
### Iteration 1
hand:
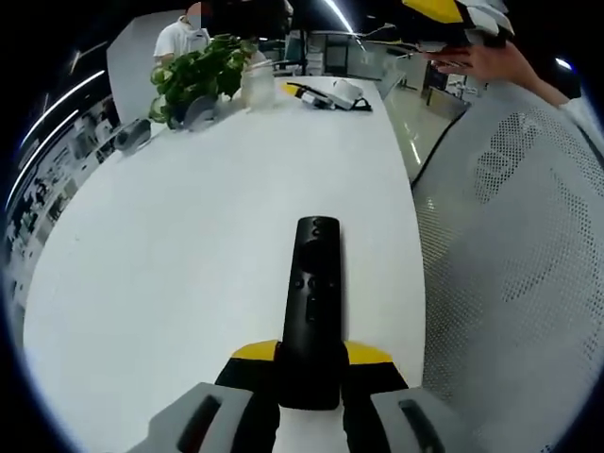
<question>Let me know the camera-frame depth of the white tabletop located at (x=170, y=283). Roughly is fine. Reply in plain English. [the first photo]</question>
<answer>It's 15 centimetres away.</answer>

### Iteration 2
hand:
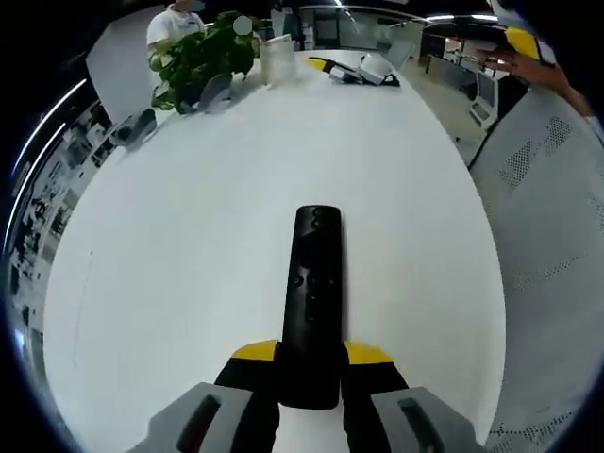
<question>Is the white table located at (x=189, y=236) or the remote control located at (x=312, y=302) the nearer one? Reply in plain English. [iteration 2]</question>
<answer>The remote control is closer.</answer>

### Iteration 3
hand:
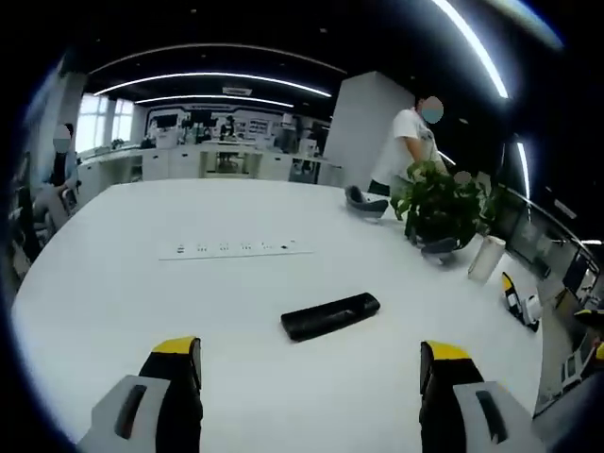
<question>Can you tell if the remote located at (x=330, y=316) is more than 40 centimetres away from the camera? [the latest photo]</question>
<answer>no</answer>
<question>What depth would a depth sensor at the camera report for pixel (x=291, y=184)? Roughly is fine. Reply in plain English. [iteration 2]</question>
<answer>Estimated at 20 centimetres.</answer>

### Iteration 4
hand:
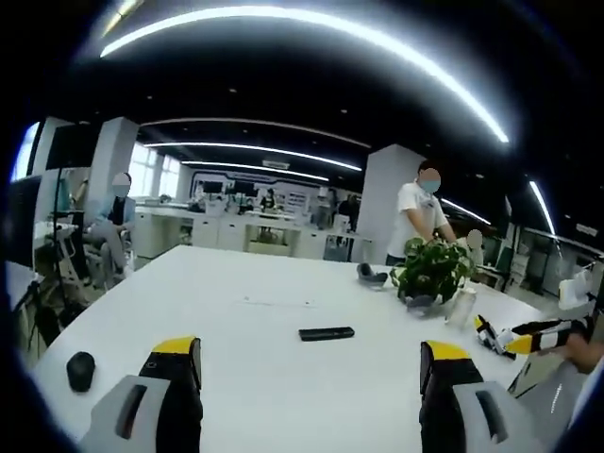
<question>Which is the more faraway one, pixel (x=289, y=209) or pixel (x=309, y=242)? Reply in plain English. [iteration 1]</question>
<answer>Pixel (x=289, y=209) is the farther one.</answer>
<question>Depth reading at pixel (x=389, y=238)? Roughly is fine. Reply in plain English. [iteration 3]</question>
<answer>Approximately 56 centimetres.</answer>
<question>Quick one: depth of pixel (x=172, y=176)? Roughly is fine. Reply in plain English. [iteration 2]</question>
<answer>Maybe 24 centimetres.</answer>
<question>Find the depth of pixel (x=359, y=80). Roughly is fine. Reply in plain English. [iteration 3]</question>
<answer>It's 175 centimetres away.</answer>
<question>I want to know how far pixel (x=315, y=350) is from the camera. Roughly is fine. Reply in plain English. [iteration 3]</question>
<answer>Close to 21 centimetres.</answer>
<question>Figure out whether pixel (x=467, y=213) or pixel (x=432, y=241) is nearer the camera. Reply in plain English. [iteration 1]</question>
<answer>Looks like pixel (x=467, y=213).</answer>
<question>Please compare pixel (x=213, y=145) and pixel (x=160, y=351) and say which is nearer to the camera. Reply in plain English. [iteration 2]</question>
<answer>Pixel (x=160, y=351) is in front.</answer>
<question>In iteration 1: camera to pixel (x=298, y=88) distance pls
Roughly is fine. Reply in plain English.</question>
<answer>It's 38 centimetres away.</answer>
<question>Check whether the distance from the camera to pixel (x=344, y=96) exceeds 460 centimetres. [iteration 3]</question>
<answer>no</answer>
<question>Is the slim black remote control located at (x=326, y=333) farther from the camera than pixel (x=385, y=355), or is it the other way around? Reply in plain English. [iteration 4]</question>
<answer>The slim black remote control located at (x=326, y=333) lies farther out.</answer>
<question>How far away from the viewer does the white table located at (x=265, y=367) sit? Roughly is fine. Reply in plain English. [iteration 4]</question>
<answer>33 centimetres, roughly.</answer>
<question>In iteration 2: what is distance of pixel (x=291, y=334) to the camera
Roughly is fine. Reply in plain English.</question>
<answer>Looks like 11 centimetres.</answer>
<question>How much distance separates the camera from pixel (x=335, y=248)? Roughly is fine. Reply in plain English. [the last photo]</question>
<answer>The camera is 262 centimetres from pixel (x=335, y=248).</answer>
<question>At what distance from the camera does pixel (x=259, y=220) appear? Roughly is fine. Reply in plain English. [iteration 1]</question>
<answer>Depth: 19 centimetres.</answer>
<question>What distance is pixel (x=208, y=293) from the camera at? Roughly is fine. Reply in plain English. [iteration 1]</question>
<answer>Its depth is about 15 centimetres.</answer>
